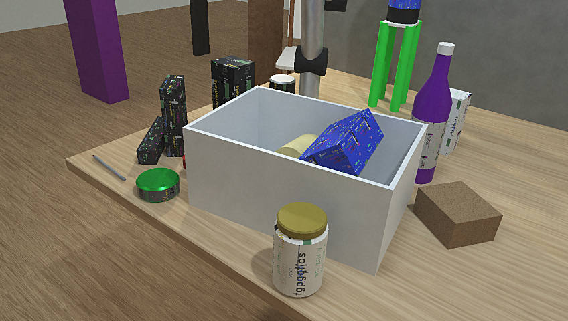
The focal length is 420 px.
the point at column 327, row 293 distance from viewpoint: 64.5 cm
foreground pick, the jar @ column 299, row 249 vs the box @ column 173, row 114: the jar
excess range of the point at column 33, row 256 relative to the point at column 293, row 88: 45.2 cm
